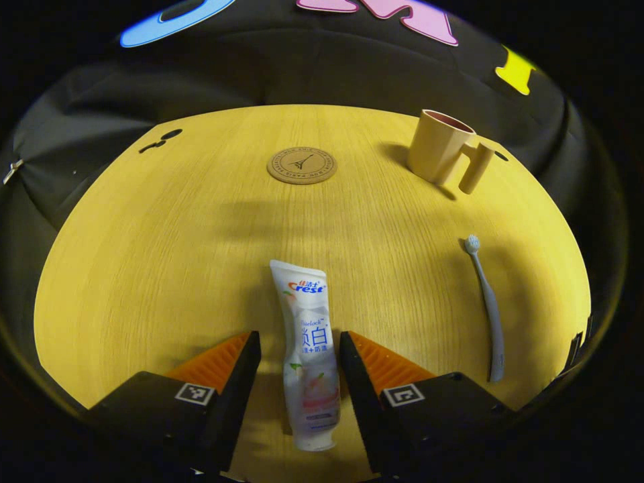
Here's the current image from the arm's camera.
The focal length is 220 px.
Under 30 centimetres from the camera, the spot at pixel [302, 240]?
Yes.
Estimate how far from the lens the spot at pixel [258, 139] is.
30.7 centimetres.
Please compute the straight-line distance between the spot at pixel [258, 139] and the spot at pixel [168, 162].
15.9 centimetres.
